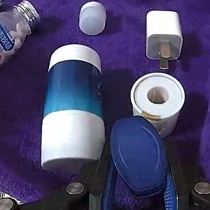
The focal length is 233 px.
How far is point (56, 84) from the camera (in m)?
0.129
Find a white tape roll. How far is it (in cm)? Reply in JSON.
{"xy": [157, 100], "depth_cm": 13.4}
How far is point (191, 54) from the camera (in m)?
0.184
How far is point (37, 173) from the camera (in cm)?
12.8
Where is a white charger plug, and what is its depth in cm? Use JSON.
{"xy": [164, 37], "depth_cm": 16.2}
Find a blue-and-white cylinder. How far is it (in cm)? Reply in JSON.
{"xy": [74, 107], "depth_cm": 11.7}
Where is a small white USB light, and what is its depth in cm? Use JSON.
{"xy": [92, 18], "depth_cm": 18.5}
